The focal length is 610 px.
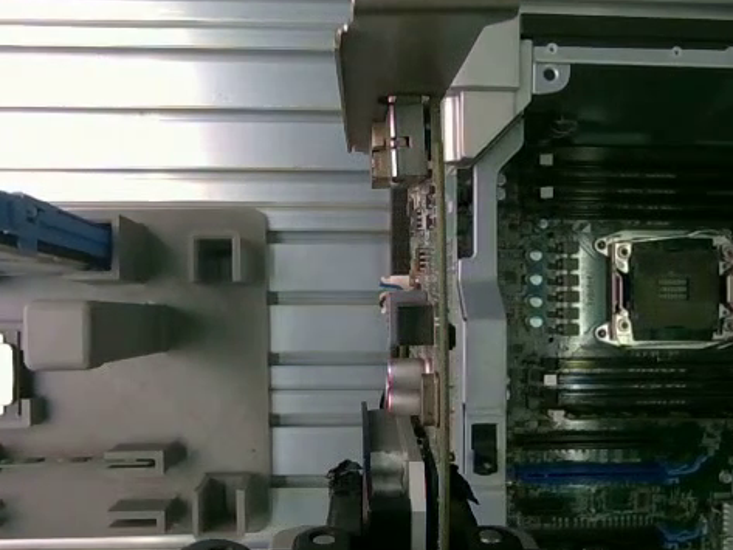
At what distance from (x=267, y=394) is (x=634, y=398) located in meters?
0.233

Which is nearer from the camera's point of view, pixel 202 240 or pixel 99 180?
pixel 202 240

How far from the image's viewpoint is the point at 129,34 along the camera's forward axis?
40.6 centimetres

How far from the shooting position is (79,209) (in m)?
0.391

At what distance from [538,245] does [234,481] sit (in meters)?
0.240

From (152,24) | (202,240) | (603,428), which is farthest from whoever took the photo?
(152,24)

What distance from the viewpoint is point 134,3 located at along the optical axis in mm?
408

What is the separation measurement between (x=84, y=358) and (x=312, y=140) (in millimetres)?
214

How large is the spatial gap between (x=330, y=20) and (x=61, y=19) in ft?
0.579

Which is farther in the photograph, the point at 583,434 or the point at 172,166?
the point at 172,166

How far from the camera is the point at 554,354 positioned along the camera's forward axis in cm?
38.1

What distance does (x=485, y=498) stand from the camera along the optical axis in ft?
0.741

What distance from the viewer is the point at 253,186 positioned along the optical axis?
402 mm

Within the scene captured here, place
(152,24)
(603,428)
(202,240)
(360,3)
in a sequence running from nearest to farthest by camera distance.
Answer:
(360,3)
(202,240)
(603,428)
(152,24)

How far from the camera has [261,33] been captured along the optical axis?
408 mm

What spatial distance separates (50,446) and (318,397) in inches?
6.79

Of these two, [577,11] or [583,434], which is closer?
[583,434]

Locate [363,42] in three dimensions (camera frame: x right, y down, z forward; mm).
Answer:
(-1, -40, 108)

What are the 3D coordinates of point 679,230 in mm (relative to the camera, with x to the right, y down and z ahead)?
(199, -28, 387)

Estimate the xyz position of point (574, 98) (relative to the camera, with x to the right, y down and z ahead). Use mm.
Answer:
(97, -83, 289)

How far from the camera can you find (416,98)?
0.130 metres

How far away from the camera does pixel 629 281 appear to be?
15.09 inches

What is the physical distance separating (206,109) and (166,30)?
59 mm
